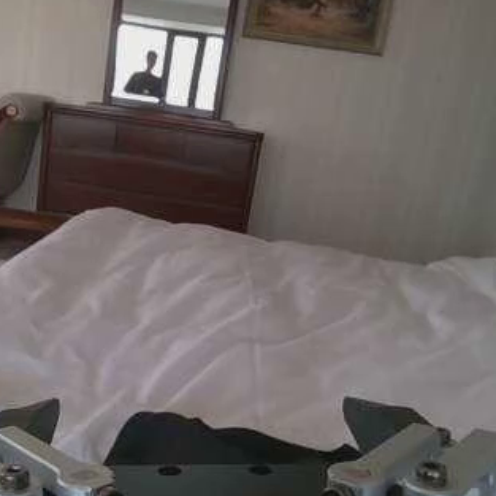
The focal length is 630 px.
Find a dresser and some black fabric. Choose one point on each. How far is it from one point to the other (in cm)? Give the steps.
Dresser: pixel (175, 168), depth ≈ 324.4 cm
Black fabric: pixel (154, 438), depth ≈ 60.0 cm
Gap across the image ≈ 68.3 cm
Depth gap = 324.4 − 60.0 = 264.4 cm
Total distance = √(gap across the image² + depth gap²) = √(68.3² + 264.4²) = 273.1 cm
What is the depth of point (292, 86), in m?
3.54
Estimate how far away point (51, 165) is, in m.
3.29
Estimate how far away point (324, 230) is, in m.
3.73
